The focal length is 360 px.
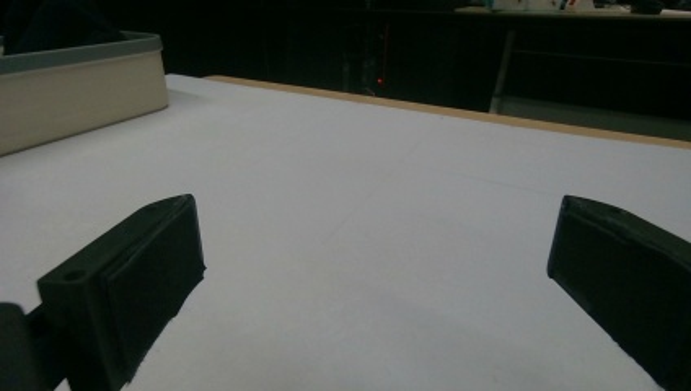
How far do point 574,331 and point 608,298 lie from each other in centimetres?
12.0

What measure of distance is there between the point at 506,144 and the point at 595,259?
0.317 metres

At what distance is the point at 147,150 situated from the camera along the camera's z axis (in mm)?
358

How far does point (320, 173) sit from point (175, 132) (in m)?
0.197

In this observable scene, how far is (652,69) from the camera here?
1.382 metres

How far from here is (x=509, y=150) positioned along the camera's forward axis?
353 millimetres

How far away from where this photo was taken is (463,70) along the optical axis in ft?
5.213

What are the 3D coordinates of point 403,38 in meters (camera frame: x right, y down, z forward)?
(0.301, -0.810, 1.822)

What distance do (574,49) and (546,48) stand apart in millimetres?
104

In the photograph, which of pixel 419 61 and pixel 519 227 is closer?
pixel 519 227

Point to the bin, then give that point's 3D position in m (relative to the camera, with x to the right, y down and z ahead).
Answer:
[74,90], at (-0.286, -0.111, 0.372)

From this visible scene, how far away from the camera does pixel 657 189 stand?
28.7cm

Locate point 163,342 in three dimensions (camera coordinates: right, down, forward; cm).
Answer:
(-8.5, 7.0, 16.6)

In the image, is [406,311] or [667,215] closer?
[406,311]

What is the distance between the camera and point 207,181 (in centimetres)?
30.0

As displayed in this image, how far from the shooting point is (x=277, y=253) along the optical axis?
0.221 metres

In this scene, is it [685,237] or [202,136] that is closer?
[685,237]

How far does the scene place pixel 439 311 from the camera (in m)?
0.182
